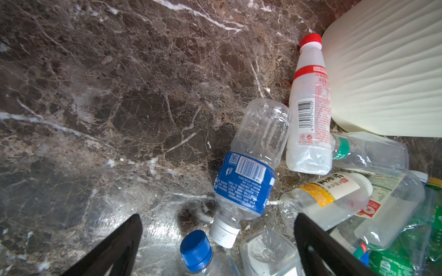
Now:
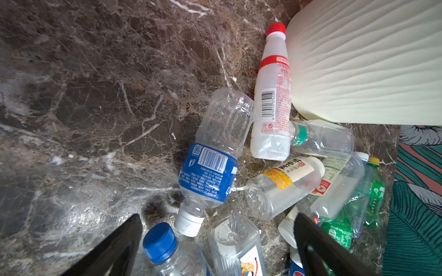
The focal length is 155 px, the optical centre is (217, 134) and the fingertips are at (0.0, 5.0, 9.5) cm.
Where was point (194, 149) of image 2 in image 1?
[231, 158]
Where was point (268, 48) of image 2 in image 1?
[303, 58]
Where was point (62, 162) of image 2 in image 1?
[114, 165]
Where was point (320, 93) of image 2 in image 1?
[364, 103]
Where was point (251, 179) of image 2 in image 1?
[285, 193]
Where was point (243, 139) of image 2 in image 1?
[281, 149]
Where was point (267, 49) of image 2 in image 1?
[302, 59]
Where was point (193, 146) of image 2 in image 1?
[230, 154]
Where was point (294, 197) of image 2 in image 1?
[336, 218]
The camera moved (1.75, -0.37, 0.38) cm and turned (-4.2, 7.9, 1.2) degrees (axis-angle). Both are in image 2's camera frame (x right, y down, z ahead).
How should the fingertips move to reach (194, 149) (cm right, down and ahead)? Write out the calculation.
Match in image 1: (231, 158)
Lens distortion: small
Without the rotation = (231, 158) rotated by (4.2, -7.9, -1.2) degrees = (210, 146)
Shift in x = 210 - 194 = 16 px
Pixels from centre = 210 - 217 = -7 px
Depth = (focal length * move right - pixels from centre * move ahead) / shift = (155 * 1.75 - (-7) * 0.38) / 16 = (271.25 - (-2.66)) / 16 = 273.91 / 16 = 17.1 cm
Right of the camera = (x - centre x) * depth / focal length = (194 - 217) * 17.1 / 155 = -2.5 cm
Down from the camera = (y - centre y) * depth / focal length = (149 - 134) * 17.1 / 155 = 1.7 cm
From the fingertips = (right, down, depth) - fingertips = (-2.5, 1.7, 17.1) - (0.0, 5.0, 9.5) = (-2.5, -3.3, 7.6) cm
Would closing now pinch that exact spot? no
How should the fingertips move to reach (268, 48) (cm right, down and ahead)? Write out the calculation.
Match in image 1: (303, 58)
Lens distortion: small
Without the rotation = (303, 58) rotated by (4.2, -7.9, -1.2) degrees = (278, 47)
Shift in x = 278 - 268 = 10 px
Pixels from centre = 278 - 217 = 61 px
Depth = (focal length * move right - pixels from centre * move ahead) / shift = (155 * 1.75 - 61 * 0.38) / 10 = (271.25 - 23.18) / 10 = 248.07 / 10 = 24.8 cm
Right of the camera: about 8.3 cm
Down from the camera: about -12.8 cm
From the fingertips = (right, down, depth) - fingertips = (8.3, -12.8, 24.8) - (0.0, 5.0, 9.5) = (8.3, -17.8, 15.3) cm
Would closing now pinch that exact spot? no
